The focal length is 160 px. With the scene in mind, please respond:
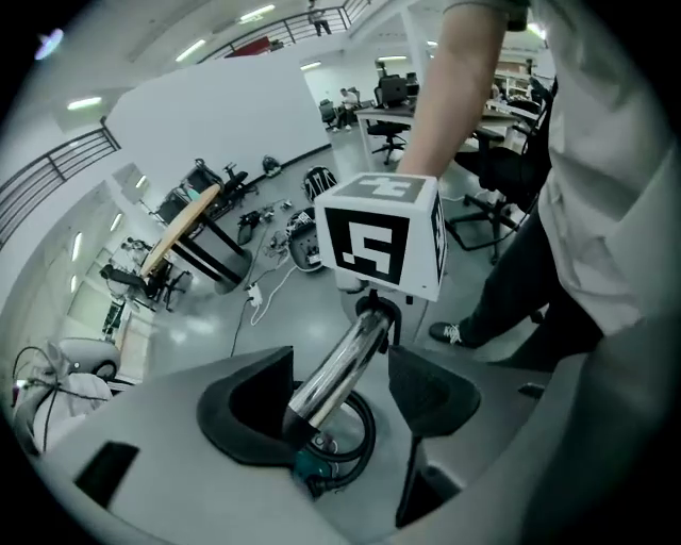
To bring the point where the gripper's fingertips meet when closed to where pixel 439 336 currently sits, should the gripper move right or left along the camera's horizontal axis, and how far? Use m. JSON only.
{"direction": "right", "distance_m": 0.493}

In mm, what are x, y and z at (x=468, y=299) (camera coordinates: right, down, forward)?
(730, 173, 778)

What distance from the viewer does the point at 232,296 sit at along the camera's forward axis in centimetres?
137.0

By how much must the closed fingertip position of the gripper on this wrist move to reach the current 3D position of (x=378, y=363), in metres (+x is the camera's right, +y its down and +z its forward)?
(0.186, 0.442, 0.658)

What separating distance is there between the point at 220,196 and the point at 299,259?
107.35 inches

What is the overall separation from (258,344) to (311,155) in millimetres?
3657

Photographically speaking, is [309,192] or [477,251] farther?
[309,192]

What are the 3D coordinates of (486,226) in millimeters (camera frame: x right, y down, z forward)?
(1115, -333, 969)

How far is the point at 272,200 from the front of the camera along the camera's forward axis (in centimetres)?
225.1

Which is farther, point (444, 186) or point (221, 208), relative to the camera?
point (221, 208)

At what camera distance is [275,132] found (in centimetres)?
255.5

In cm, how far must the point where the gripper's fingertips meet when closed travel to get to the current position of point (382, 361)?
81.3

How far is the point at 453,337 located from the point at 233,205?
3.802 metres

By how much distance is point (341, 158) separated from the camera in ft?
8.134

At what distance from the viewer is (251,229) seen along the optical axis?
1.885 metres

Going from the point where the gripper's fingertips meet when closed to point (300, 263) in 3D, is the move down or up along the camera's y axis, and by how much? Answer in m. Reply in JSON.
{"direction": "up", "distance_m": 0.101}

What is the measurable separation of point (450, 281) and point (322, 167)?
1.452 meters

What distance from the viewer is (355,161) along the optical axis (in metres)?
2.227

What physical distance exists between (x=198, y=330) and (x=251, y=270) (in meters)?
0.873

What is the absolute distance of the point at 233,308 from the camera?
50.52 inches

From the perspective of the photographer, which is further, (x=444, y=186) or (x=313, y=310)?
(x=444, y=186)

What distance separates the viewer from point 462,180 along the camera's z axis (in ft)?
4.394

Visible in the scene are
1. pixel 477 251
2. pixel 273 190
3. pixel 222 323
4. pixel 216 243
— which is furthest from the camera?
pixel 273 190

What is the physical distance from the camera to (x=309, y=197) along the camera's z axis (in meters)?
1.590

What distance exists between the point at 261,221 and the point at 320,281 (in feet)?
4.256

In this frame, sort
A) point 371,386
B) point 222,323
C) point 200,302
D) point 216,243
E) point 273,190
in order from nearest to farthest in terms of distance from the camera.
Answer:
1. point 371,386
2. point 222,323
3. point 200,302
4. point 216,243
5. point 273,190

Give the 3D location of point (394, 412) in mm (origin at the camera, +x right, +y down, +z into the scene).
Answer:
(258, 699, 614)
